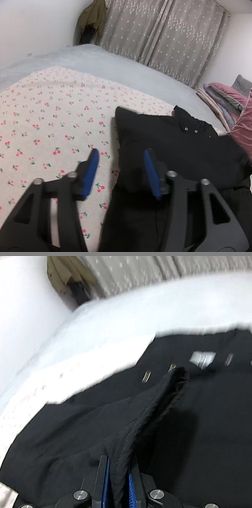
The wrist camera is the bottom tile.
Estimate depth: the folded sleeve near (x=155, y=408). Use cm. Somewhere near 12.8 cm.
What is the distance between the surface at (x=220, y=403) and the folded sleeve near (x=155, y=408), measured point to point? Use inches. It's about 4.3 in.
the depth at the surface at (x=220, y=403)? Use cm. About 18.9 cm.
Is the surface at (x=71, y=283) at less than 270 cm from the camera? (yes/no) Yes.
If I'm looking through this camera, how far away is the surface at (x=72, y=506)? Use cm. Roughly 5.9 cm.
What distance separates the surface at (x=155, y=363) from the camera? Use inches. Close to 12.4 in.
